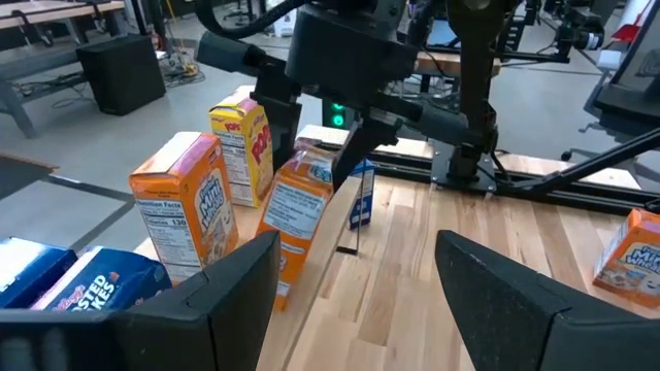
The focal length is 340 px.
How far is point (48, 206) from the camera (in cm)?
195.4
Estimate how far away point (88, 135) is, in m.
2.671
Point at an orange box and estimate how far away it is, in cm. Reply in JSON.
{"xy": [186, 210], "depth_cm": 25.2}
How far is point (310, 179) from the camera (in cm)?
22.7
